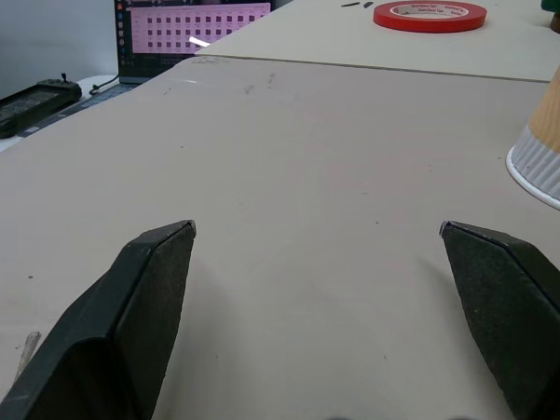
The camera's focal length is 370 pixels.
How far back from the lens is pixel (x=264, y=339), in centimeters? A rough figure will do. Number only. 11
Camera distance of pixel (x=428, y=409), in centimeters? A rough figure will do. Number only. 9
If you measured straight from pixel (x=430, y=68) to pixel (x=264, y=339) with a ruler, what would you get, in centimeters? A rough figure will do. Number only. 26
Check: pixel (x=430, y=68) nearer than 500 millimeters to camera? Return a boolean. True
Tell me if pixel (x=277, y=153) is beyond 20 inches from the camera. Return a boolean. False
